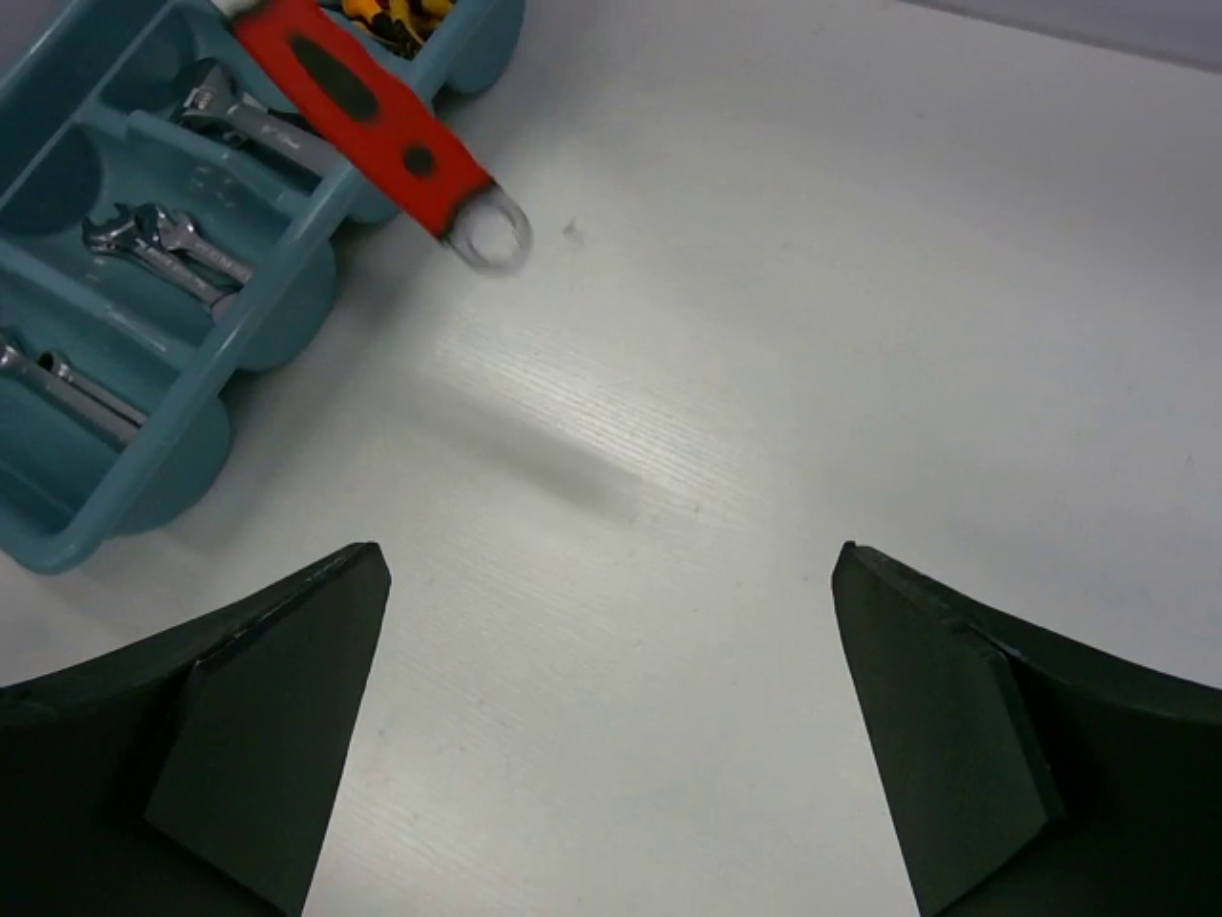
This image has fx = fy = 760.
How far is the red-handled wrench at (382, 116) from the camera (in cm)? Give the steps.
Physical span ≈ 3.5 cm
Opposite edges: (346, 155), (408, 88)
Apparent span = √((408 - 346)² + (155 - 88)²) = 91 px
Distance = focal length · physical span / apparent span = 760 · 3.5 / 91 = 29.2 cm
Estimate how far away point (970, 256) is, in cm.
45.3
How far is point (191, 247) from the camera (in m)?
0.530
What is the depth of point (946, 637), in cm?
9.7
